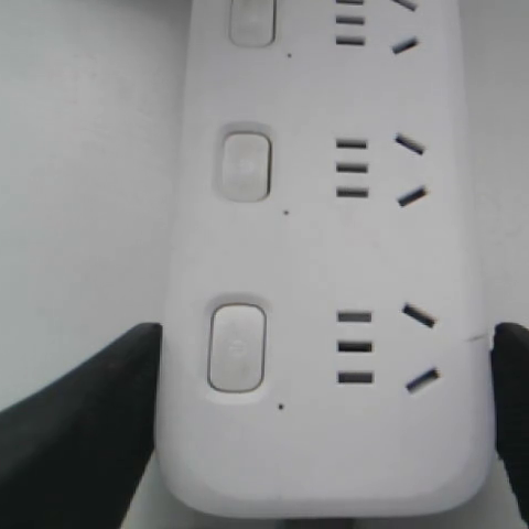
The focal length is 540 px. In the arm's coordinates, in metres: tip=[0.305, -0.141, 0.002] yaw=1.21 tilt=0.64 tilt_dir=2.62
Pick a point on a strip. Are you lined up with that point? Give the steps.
Strip: pixel (327, 254)
Going straight down, the gripper lands at: (332, 384)
Error right in the image ≈ -0.001 m
Error up in the image ≈ 0.028 m
Image right, in the arm's axes = (cos(yaw), sin(yaw)) = (cos(1.21), sin(1.21)) = (0.353, 0.936)
Image up, in the arm's axes = (-sin(yaw), cos(yaw)) = (-0.936, 0.353)
Move = error right · image right + error up · image up = -0.001 · (0.353, 0.936) + 0.028 · (-0.936, 0.353) = (-0.027, 0.009) m
Target = tip + move = (0.305, -0.141) + (-0.027, 0.009) = (0.278, -0.132) m
Distance to move = √((-0.027)² + 0.009²) = 0.028 m
Lined up (within 0.02 m)? 0.028 ≥ 0.02, so no
